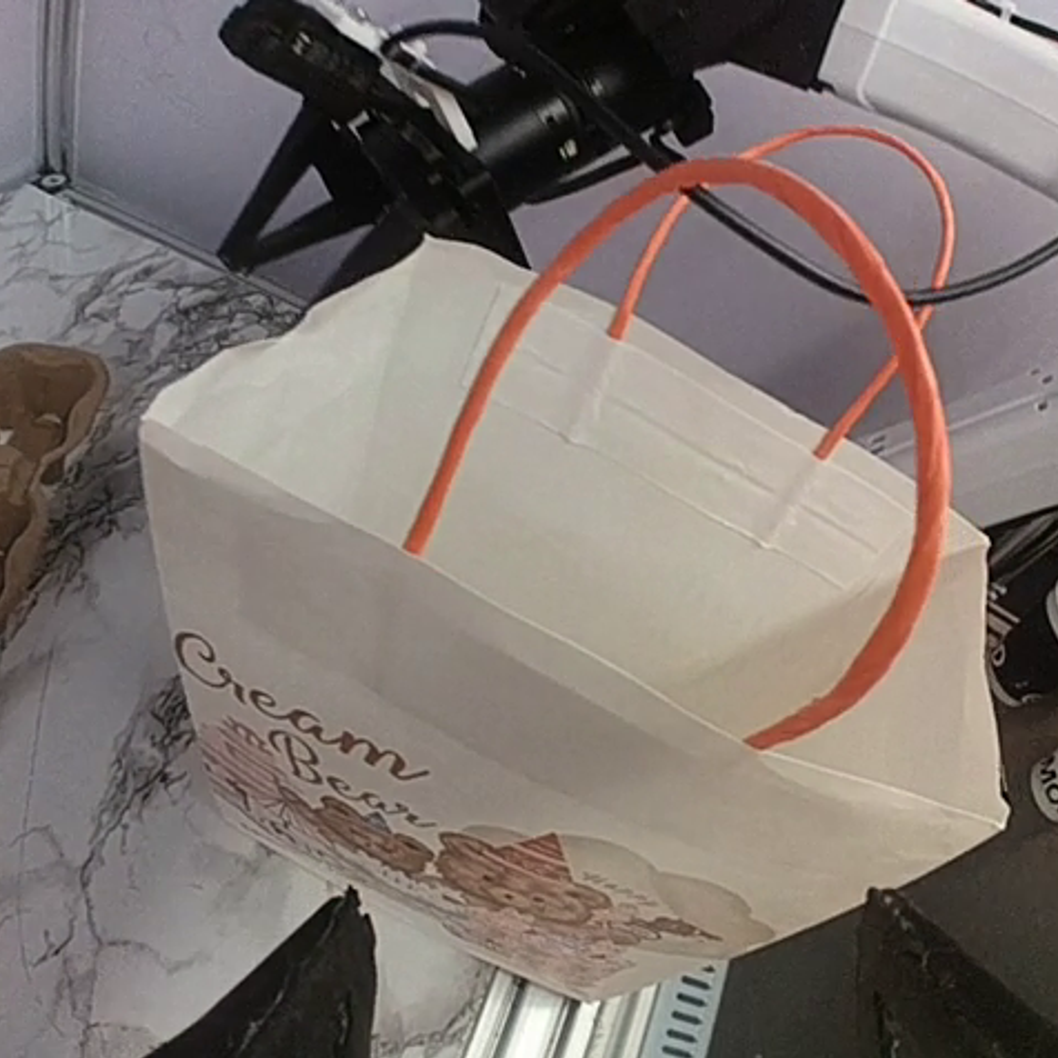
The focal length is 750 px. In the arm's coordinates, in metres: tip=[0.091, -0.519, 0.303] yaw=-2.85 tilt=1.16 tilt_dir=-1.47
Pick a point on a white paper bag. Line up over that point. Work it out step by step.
White paper bag: pixel (487, 727)
Spot straight below the gripper: (373, 1019)
Gap right in the image ~ -0.007 m, ignoring height (the point only appears right of the landing spot because of the viewpoint)
Gap up in the image ~ 0.055 m
Image right, in the arm's axes = (cos(yaw), sin(yaw)) = (cos(-2.85), sin(-2.85)) = (-0.958, -0.287)
Image up, in the arm's axes = (-sin(yaw), cos(yaw)) = (0.287, -0.958)
Move = gap right * image right + gap up * image up = -0.007 * (-0.958, -0.287) + 0.055 * (0.287, -0.958) = (0.022, -0.051) m
New position = tip + move = (0.091, -0.519) + (0.022, -0.051) = (0.113, -0.570) m
Distance to move = sqrt(0.022**2 + (-0.051)**2) = 0.056 m
Lined up already (within 0.02 m)? 0.056 >= 0.02, so no
